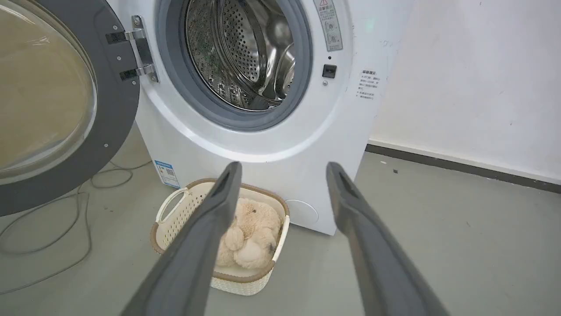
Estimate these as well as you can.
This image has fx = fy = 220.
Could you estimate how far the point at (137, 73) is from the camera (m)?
0.484
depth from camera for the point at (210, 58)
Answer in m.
0.787
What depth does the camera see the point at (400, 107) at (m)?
0.865
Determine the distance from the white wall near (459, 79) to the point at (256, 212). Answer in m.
0.844
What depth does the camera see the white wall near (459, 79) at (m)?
0.742
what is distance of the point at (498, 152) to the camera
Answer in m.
0.840
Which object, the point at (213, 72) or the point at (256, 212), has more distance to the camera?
point at (213, 72)
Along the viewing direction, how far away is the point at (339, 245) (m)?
0.660
